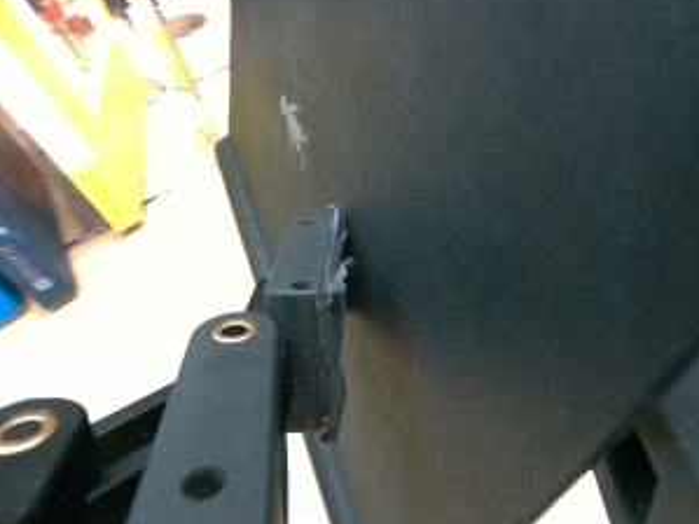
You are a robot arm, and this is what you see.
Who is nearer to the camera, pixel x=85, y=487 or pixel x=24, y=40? Pixel x=85, y=487
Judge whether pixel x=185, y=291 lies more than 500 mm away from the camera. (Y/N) N
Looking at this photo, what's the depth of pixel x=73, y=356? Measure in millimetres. 223 mm
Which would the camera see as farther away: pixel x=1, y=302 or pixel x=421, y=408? Pixel x=1, y=302
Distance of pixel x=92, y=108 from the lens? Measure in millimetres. 259 mm
